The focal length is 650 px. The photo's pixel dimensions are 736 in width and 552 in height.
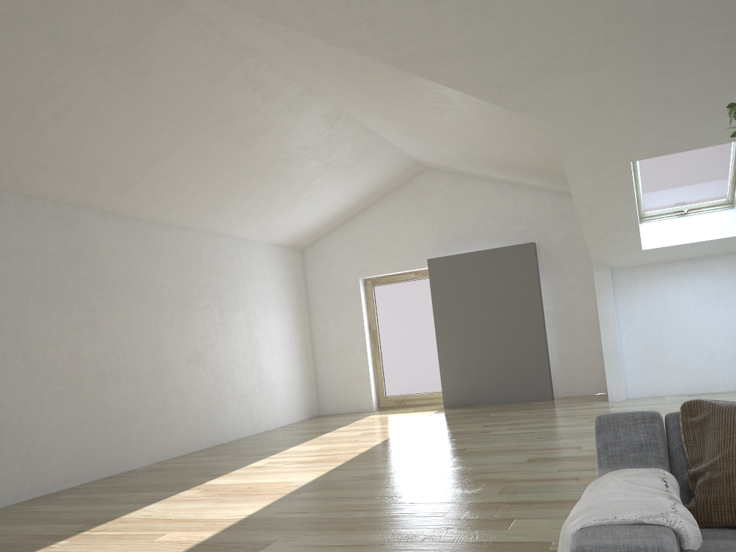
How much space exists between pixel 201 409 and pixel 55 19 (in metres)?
4.75

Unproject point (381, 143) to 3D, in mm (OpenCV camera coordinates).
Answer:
(191, -1728, 8703)

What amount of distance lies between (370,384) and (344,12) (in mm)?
6591

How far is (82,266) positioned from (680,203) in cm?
657

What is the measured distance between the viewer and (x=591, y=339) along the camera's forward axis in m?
8.98

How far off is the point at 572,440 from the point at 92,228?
5254 mm

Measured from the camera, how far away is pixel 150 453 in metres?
7.19

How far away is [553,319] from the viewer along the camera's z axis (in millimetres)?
9214

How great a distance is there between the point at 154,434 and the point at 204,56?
406 cm

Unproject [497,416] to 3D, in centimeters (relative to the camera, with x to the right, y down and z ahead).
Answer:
(158, 171, 774)

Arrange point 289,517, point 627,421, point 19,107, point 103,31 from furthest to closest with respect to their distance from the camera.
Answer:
point 19,107
point 103,31
point 289,517
point 627,421

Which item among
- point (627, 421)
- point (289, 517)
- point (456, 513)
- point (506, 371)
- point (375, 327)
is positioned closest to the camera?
point (627, 421)

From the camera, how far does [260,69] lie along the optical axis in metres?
6.20

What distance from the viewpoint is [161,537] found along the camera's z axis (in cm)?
388

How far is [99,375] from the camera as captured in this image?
6.75 m

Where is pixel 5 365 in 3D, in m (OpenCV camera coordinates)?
(-3.17, 0.80, 5.86)

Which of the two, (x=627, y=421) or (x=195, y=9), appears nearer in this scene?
(x=627, y=421)

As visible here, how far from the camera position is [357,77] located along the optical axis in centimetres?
591

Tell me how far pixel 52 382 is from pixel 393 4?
4.55 metres

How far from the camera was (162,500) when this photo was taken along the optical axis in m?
5.02

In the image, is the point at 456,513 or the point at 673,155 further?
the point at 673,155

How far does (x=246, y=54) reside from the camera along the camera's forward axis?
19.5ft
